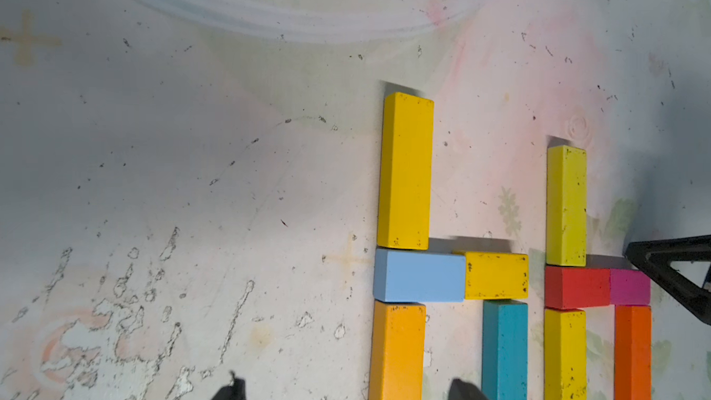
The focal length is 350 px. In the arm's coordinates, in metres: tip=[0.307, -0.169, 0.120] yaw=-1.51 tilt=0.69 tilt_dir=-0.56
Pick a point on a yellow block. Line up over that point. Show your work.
Yellow block: at (408, 113)
Going straight down, the gripper lands at: (262, 301)
Gap right in the picture ≈ 0.084 m
Gap up in the picture ≈ 0.102 m
Picture right, in the arm's axes = (cos(yaw), sin(yaw)) = (cos(-1.51), sin(-1.51)) = (0.061, -0.998)
Picture up, in the arm's axes = (-sin(yaw), cos(yaw)) = (0.998, 0.061)
Move = gap right · picture right + gap up · picture up = 0.084 · (0.061, -0.998) + 0.102 · (0.998, 0.061) = (0.107, -0.078) m
Goal = tip + move = (0.307, -0.169) + (0.107, -0.078) = (0.414, -0.247) m
Length of the move = √(0.107² + (-0.078)²) = 0.132 m
Lined up before the move (within 0.02 m)? 0.132 ≥ 0.02, so no
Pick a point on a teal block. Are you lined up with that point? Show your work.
Teal block: at (506, 315)
Going straight down, the gripper lands at: (262, 301)
Gap right in the picture ≈ 0.164 m
Gap up in the picture ≈ -0.022 m
Picture right, in the arm's axes = (cos(yaw), sin(yaw)) = (cos(-1.51), sin(-1.51)) = (0.061, -0.998)
Picture up, in the arm's axes = (-sin(yaw), cos(yaw)) = (0.998, 0.061)
Move = gap right · picture right + gap up · picture up = 0.164 · (0.061, -0.998) + (-0.022) · (0.998, 0.061) = (-0.012, -0.165) m
Goal = tip + move = (0.307, -0.169) + (-0.012, -0.165) = (0.295, -0.334) m
Length of the move = √((-0.012)² + (-0.165)²) = 0.165 m
Lined up (within 0.02 m)? 0.165 ≥ 0.02, so no
